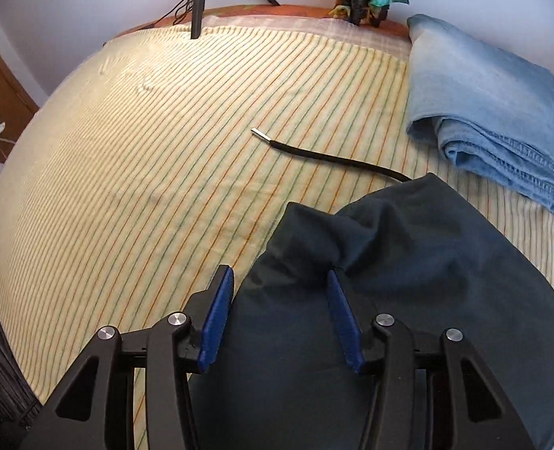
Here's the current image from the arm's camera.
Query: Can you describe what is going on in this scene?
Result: A black gripper with blue pads on its fingers is positioned at a piece of dark fabric lying on a striped surface. A black cord with a metal tip sticks out from behind the dark fabric. A folded piece of blue denim sits at the upper right.
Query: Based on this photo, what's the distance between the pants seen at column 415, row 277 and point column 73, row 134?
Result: I get 38.0 centimeters.
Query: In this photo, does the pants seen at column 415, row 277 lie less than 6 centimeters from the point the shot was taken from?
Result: no
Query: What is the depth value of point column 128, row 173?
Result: 18.0 centimeters.
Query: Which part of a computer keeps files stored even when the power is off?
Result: The hard drive or SSD
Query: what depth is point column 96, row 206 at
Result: Maybe 17.1 centimeters.
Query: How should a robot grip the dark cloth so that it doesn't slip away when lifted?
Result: Pinch a fold firmly, then lift slowly
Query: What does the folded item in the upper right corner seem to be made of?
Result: It seems to be made of blue denim.
